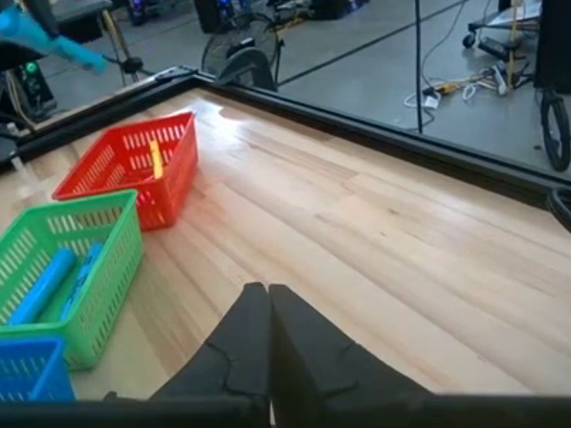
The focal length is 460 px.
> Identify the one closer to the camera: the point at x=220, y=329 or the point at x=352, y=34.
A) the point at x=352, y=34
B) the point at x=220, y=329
B
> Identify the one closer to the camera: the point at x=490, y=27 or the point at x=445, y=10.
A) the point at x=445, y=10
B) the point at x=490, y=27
B
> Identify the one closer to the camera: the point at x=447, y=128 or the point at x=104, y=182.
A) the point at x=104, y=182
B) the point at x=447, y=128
A
